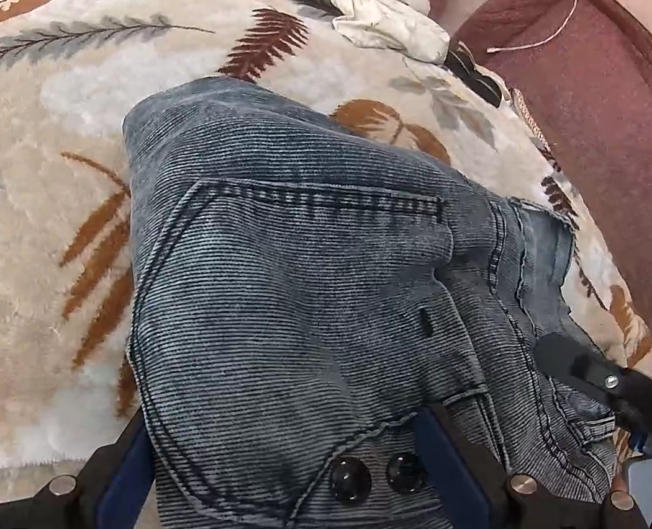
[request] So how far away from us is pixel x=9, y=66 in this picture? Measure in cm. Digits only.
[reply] 16
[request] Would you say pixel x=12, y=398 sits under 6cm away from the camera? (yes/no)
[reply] no
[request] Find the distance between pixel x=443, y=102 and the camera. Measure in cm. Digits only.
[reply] 41
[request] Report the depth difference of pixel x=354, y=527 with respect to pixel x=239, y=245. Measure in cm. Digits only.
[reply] -3
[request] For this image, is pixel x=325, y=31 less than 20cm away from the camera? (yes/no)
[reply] no
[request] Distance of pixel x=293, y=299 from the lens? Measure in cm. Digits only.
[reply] 12
